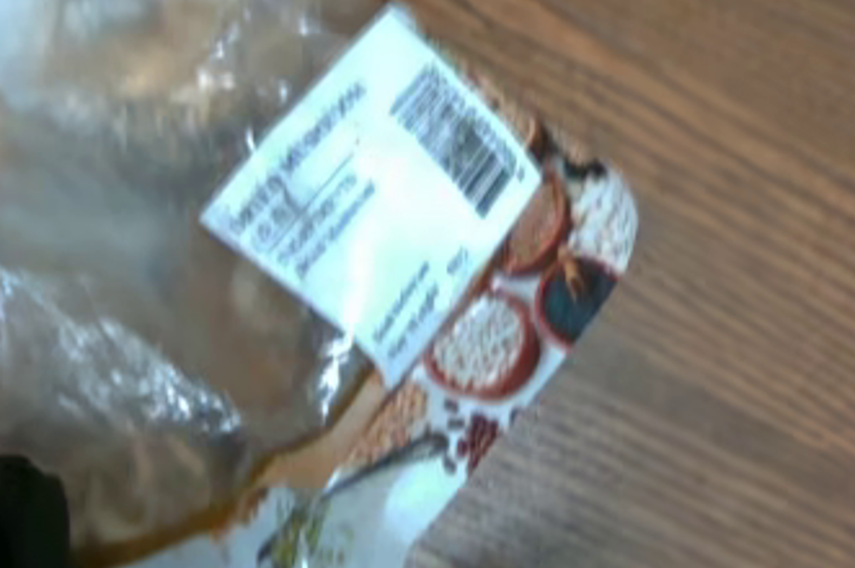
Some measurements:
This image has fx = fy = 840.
Operator: How far are the tips of the gripper jaws from the white barcode label at [383, 171]? Roughly is fine.
Robot: 53 mm.
